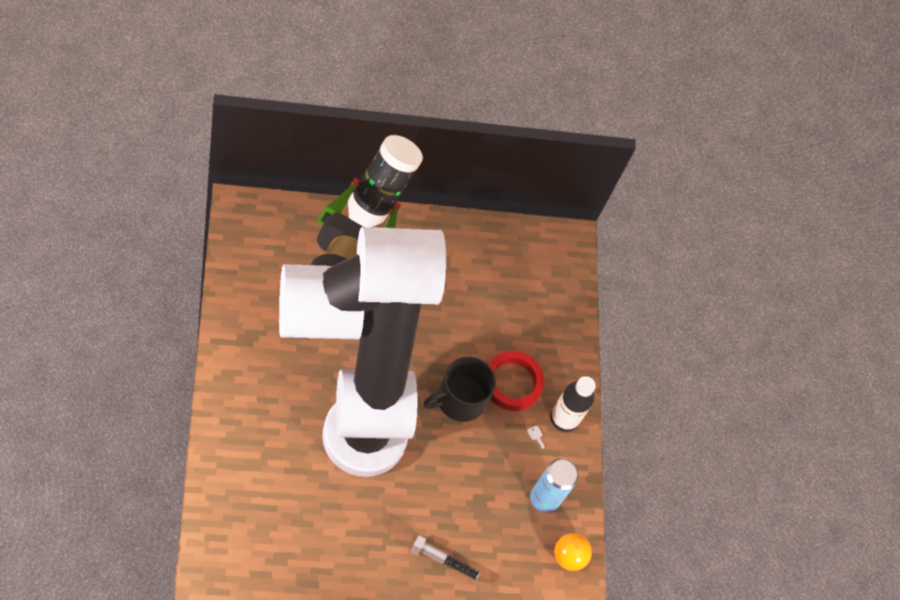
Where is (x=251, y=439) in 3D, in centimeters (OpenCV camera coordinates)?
(-33.0, 23.2, 261.7)

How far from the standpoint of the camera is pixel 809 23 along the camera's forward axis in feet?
14.125

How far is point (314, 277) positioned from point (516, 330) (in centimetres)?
57.7

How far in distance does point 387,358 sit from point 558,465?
0.365 meters

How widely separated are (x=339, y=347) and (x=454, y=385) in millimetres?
209

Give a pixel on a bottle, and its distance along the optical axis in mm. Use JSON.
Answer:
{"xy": [383, 181], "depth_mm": 2551}

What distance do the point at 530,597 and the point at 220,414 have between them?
0.596m

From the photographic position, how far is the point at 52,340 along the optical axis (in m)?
3.545

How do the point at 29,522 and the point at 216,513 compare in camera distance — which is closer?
the point at 216,513

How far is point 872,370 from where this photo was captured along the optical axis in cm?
387.5

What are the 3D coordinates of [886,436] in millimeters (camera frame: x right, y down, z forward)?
(1057, 330, 3804)

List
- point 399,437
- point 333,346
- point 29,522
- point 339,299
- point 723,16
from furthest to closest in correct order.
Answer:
point 723,16, point 29,522, point 333,346, point 399,437, point 339,299

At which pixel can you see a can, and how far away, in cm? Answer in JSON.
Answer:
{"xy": [554, 485], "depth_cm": 253.3}

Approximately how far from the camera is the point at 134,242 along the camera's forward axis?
3.683 m

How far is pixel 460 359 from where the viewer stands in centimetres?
265.5

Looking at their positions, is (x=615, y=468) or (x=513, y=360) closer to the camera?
(x=513, y=360)

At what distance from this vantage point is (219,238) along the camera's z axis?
2.764 metres

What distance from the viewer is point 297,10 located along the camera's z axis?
4.037 metres

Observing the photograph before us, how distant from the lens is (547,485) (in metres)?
2.552
